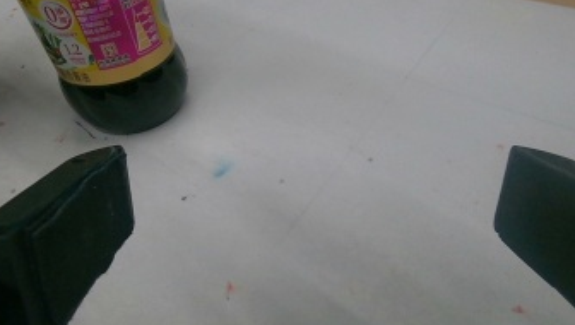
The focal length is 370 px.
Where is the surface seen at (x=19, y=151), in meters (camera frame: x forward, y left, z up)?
(0.193, 0.142, 0.006)

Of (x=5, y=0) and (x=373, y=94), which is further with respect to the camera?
(x=5, y=0)

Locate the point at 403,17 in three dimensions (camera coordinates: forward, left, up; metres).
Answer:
(0.279, -0.088, 0.110)

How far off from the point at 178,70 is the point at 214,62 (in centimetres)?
5.3

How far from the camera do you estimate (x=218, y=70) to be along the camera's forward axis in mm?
238

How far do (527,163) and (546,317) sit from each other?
82 millimetres

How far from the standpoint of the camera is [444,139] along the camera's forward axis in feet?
0.622

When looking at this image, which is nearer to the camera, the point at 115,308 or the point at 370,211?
the point at 115,308

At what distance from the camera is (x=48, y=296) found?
5.8 cm

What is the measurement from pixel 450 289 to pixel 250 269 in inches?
2.92

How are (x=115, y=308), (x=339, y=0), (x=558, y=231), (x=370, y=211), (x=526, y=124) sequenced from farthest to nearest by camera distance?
(x=339, y=0)
(x=526, y=124)
(x=370, y=211)
(x=115, y=308)
(x=558, y=231)

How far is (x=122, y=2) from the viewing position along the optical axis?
0.496 feet

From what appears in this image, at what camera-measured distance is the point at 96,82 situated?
17.0cm

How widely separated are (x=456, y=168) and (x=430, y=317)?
0.074m

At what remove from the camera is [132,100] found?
7.12 inches

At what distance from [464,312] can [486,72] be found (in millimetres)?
157

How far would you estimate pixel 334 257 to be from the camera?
14.7 cm

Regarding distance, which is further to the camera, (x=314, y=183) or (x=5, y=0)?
(x=5, y=0)

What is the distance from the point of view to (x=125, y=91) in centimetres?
17.6

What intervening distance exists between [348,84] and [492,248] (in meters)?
0.119

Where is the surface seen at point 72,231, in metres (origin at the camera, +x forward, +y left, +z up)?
(0.064, 0.037, -0.012)

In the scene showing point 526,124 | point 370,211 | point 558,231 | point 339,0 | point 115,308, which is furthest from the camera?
point 339,0

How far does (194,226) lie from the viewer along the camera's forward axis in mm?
159
